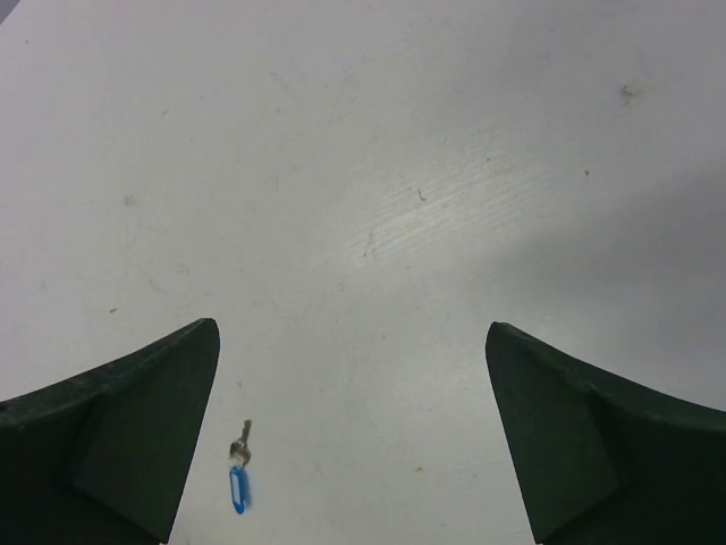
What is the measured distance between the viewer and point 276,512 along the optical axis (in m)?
0.446

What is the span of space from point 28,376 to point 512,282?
633 mm

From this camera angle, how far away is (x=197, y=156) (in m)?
0.422

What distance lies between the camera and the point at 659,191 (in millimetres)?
275

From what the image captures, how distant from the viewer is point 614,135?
281mm

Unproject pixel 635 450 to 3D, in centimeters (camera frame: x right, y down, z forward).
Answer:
(4.4, 2.8, 7.0)

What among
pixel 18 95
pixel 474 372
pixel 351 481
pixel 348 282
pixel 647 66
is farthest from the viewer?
pixel 18 95

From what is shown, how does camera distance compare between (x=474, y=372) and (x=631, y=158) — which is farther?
(x=474, y=372)

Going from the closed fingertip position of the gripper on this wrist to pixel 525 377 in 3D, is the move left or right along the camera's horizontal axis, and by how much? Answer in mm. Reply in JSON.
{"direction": "right", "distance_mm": 45}

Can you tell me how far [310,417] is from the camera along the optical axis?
411 mm

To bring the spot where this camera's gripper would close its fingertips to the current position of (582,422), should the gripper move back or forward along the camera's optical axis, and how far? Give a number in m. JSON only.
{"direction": "back", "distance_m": 0.063}

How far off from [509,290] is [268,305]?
21.4 cm

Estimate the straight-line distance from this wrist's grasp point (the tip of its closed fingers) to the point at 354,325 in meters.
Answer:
0.230

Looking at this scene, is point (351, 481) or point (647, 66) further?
point (351, 481)

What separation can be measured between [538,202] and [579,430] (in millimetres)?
244

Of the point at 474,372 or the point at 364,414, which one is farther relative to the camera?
the point at 364,414

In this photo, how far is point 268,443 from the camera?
1.434 feet

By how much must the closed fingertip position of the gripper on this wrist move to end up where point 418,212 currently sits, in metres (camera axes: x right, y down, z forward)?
(0.047, -0.063, 0.192)

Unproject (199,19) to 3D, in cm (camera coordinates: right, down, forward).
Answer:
(-14.6, -22.7, 40.0)

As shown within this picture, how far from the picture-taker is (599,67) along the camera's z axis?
27.9 cm

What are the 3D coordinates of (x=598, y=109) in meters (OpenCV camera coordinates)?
(0.152, -0.103, 0.283)

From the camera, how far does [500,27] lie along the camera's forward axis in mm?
299

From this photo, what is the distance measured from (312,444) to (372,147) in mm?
272

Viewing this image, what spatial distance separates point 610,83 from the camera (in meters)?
0.278

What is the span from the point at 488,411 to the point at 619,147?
20.7 centimetres

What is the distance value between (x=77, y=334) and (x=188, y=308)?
0.630ft

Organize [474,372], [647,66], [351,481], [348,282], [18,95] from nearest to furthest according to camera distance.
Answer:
[647,66] < [474,372] < [348,282] < [351,481] < [18,95]
